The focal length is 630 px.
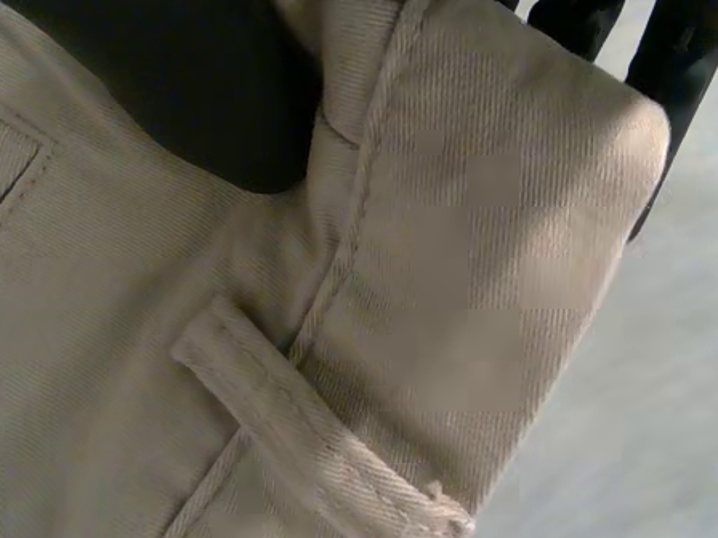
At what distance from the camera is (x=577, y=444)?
50.7 cm

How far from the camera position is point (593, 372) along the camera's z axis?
1.672 ft

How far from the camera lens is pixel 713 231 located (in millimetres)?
503

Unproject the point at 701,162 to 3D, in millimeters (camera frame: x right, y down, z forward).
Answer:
(292, -90, 510)

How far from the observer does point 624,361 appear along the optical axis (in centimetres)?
50.6

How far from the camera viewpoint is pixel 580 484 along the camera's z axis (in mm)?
504

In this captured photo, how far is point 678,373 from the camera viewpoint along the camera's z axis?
498mm

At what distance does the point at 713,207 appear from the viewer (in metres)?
0.505

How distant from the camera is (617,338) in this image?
0.509 m

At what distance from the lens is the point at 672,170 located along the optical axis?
51.4cm
